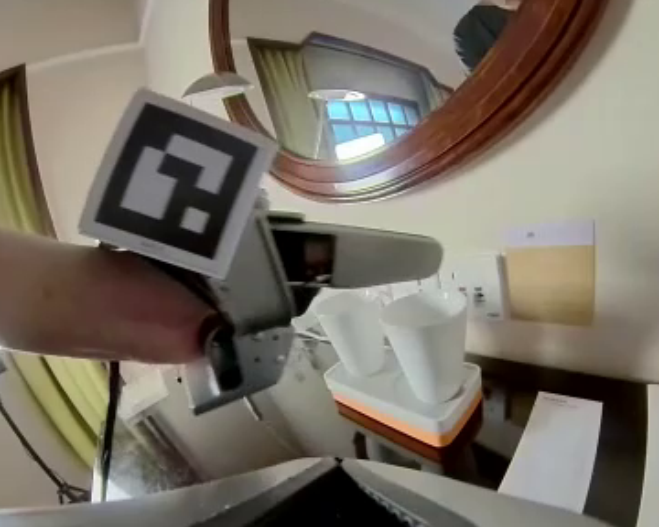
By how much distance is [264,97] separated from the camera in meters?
0.561

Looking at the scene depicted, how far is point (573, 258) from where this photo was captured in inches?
9.34

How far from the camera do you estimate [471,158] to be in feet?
0.945

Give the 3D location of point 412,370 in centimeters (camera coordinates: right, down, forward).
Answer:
(7.9, 9.9, 23.7)

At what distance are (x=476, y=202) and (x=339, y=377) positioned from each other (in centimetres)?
28.1

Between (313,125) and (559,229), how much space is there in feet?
1.335

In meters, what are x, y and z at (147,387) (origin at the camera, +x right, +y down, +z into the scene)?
(-0.447, 0.281, 0.552)

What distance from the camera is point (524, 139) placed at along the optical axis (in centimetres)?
24.9

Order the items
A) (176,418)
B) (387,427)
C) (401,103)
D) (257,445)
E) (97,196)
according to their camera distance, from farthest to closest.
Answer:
1. (176,418)
2. (401,103)
3. (257,445)
4. (387,427)
5. (97,196)

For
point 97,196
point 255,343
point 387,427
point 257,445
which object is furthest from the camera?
point 257,445

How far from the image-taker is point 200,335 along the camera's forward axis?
0.134 m

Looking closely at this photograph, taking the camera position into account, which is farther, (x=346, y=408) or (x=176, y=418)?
(x=176, y=418)

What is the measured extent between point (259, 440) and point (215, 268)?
0.312m

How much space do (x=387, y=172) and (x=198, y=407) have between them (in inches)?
13.66

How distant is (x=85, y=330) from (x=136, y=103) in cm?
9.7

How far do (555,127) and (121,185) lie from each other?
343mm

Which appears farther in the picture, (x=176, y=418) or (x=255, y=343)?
(x=176, y=418)

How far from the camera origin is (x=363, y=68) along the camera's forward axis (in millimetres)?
366

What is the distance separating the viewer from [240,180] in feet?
0.350

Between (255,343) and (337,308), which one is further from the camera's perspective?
(337,308)

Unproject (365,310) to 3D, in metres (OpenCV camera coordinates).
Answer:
(0.039, 0.051, 0.296)

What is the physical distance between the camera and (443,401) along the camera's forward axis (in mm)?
234

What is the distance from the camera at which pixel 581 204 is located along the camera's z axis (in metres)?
0.221
